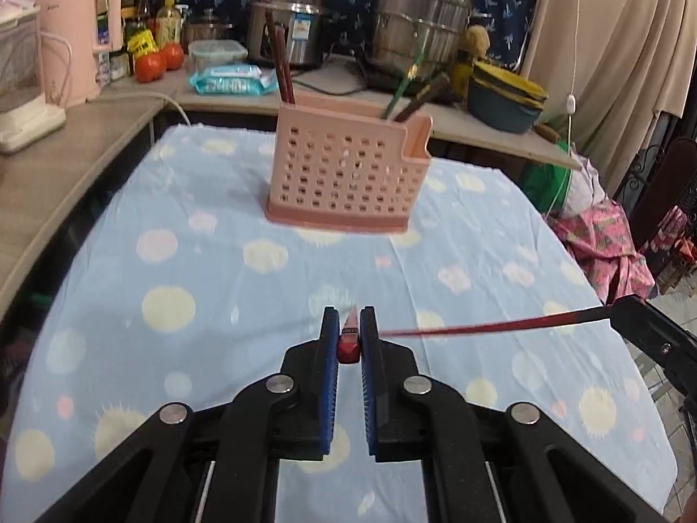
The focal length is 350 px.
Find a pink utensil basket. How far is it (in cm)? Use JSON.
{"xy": [346, 168], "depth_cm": 38.0}
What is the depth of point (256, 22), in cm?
81.6
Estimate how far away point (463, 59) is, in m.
0.983
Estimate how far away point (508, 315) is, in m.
0.361
